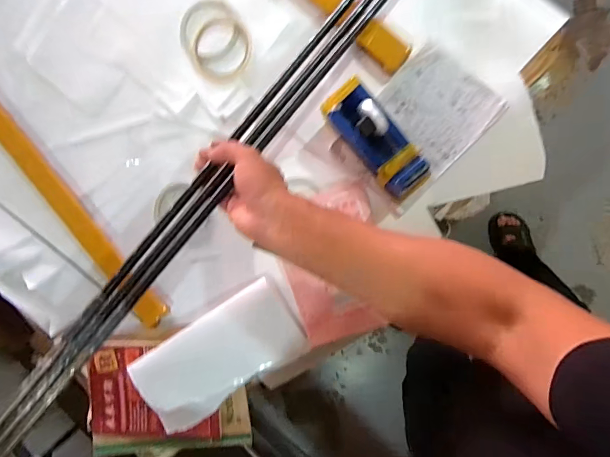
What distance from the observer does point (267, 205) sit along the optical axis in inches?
15.55

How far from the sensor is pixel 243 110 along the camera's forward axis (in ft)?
1.895

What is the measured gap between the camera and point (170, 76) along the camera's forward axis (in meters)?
0.602

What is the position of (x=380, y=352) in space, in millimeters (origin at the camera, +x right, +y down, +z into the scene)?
(304, 499, 1554)

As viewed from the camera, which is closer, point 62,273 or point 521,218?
point 62,273

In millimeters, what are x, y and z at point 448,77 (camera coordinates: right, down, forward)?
(192, -201, 514)

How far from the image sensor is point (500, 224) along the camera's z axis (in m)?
1.429

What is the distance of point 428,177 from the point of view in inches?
20.39

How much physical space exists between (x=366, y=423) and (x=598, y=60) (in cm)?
163.8

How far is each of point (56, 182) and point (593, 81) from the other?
5.958 ft

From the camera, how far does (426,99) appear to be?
520mm

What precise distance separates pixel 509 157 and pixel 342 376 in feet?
4.137

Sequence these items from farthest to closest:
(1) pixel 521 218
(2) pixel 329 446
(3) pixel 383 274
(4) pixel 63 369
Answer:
(2) pixel 329 446 > (1) pixel 521 218 > (4) pixel 63 369 > (3) pixel 383 274

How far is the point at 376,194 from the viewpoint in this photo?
1.760ft

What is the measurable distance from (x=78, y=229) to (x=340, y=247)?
1.540 ft

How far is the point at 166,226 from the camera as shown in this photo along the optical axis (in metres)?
0.486

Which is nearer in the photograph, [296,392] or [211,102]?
[211,102]

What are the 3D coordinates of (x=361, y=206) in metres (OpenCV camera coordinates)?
(0.078, -0.030, 0.533)

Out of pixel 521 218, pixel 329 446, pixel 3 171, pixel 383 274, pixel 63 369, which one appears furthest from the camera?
pixel 329 446

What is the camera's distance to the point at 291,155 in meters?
0.570

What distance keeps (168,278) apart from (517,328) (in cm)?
46.9

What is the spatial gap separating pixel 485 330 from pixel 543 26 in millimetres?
425

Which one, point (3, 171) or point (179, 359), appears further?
point (3, 171)
